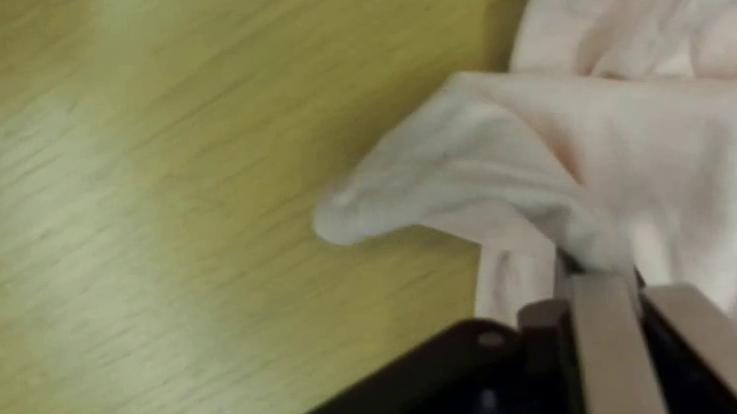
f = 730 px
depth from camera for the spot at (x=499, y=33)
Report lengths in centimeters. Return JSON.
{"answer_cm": 17}

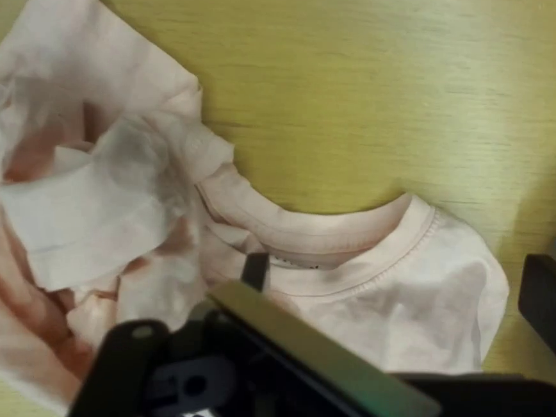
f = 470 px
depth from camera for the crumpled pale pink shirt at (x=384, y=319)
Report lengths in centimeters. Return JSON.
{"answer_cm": 26}

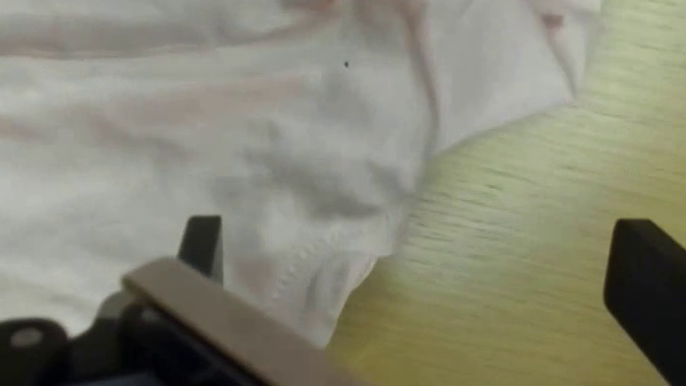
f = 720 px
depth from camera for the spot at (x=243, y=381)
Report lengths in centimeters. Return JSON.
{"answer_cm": 9}

